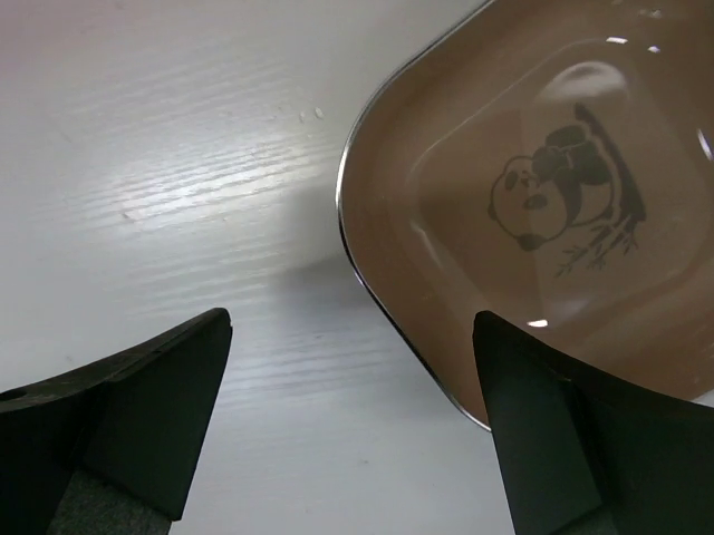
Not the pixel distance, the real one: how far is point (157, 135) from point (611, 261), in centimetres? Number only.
18.1

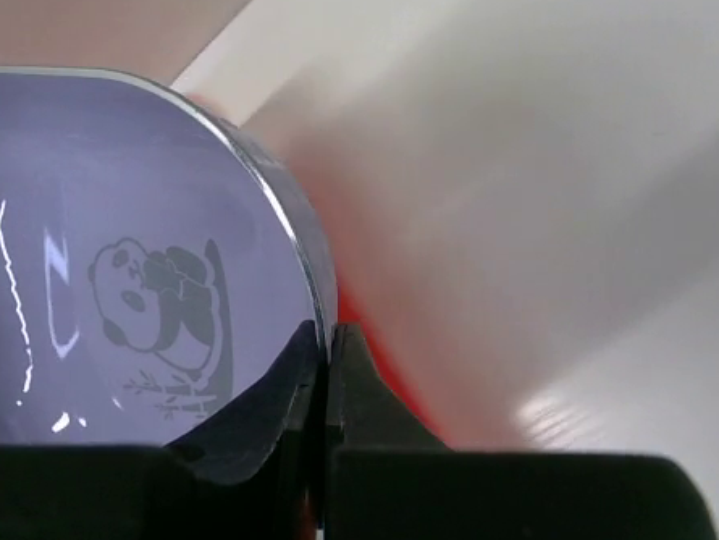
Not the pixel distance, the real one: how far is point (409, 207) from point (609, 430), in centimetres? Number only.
14.1

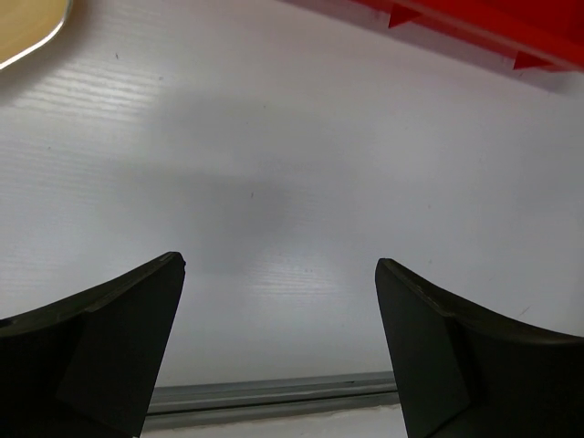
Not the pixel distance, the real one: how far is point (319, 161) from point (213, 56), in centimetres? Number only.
11.8

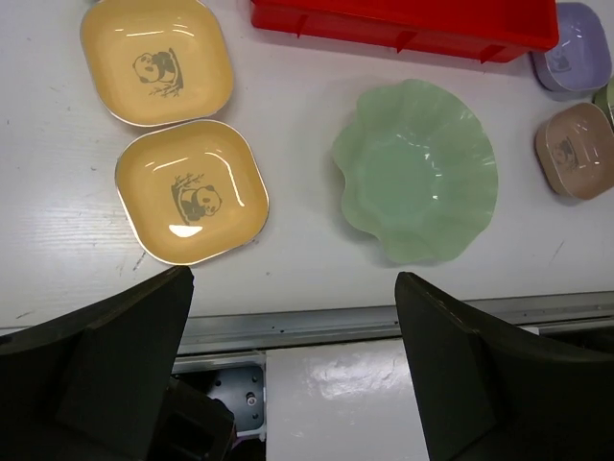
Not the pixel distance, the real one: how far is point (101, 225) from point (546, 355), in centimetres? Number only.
42.2

